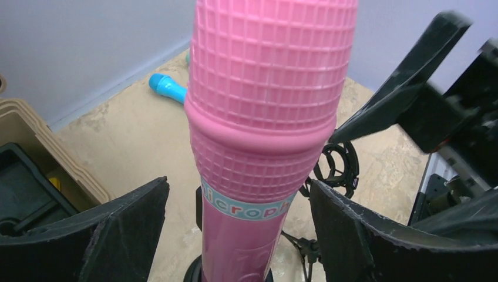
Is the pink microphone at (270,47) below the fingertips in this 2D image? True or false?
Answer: False
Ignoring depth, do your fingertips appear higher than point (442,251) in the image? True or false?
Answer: True
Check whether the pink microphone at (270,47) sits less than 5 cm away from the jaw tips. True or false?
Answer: False
